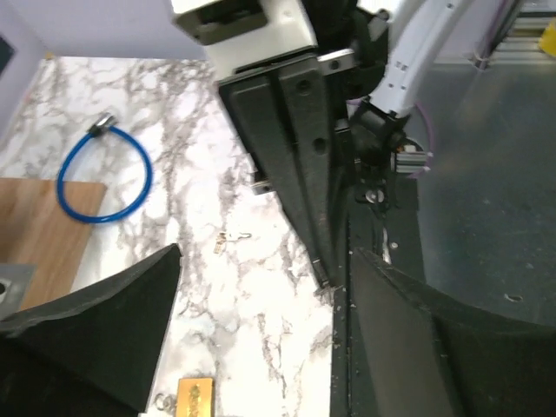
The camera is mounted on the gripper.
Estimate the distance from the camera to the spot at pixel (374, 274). It's 0.111 metres away.
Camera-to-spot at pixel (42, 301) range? Roughly 0.554 metres.
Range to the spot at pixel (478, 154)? 0.654 metres from the camera.
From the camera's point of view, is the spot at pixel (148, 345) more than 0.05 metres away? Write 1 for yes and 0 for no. 1
